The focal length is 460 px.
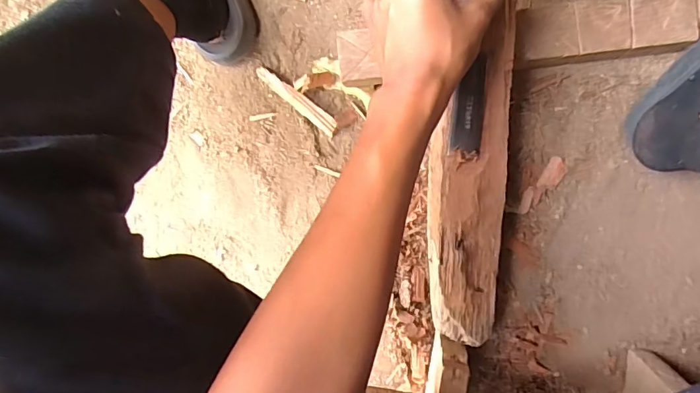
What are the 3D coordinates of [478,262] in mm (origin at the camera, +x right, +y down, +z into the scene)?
(117, 61, 422)

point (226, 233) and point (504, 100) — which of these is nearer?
point (504, 100)

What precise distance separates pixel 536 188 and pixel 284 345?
358 millimetres

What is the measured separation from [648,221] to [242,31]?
485mm

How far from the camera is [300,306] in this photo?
224 mm

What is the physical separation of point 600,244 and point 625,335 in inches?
3.99

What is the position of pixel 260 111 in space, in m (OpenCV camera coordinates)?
(-0.106, -0.101, 0.547)

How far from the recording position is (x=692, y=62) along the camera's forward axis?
1.387ft

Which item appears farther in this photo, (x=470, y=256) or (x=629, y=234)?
(x=629, y=234)

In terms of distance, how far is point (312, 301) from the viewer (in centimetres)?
22.6

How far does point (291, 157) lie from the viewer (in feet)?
1.762

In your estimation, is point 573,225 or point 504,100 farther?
point 573,225

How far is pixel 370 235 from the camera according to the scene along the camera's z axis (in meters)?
0.249

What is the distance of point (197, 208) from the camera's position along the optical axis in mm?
567

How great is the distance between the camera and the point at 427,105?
28.2 centimetres

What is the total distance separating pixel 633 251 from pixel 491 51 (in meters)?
0.274

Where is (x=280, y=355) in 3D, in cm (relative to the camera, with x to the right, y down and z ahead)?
(-3.2, 7.3, 21.2)

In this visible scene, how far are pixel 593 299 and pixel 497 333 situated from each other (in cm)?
10.7

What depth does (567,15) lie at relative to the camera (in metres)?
0.440

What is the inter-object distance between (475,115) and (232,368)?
0.275 m

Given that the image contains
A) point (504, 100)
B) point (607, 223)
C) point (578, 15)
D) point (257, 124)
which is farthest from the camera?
point (257, 124)

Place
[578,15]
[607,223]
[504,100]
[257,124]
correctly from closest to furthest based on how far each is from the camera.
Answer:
[504,100]
[578,15]
[607,223]
[257,124]

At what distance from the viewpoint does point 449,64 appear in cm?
29.2
